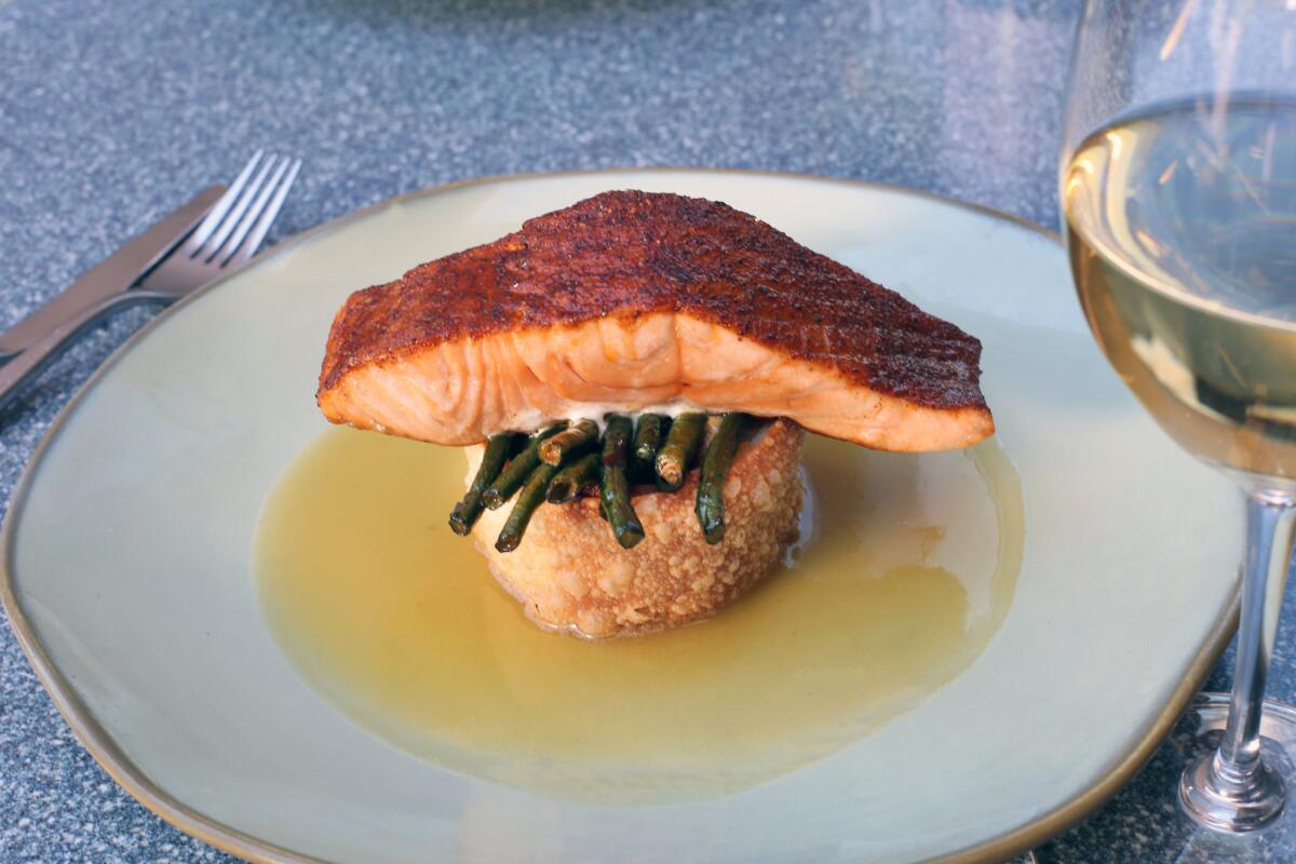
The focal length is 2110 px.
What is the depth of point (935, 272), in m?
0.52
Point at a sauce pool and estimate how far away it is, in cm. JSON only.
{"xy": [642, 693], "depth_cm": 43.5}
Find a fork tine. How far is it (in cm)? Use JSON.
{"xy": [251, 215], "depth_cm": 58.5}
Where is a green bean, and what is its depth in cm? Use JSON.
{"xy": [618, 485], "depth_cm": 43.4}
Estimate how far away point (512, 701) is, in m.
0.43
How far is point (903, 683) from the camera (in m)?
0.43
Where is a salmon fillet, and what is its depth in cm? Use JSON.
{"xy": [648, 332], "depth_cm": 43.0}
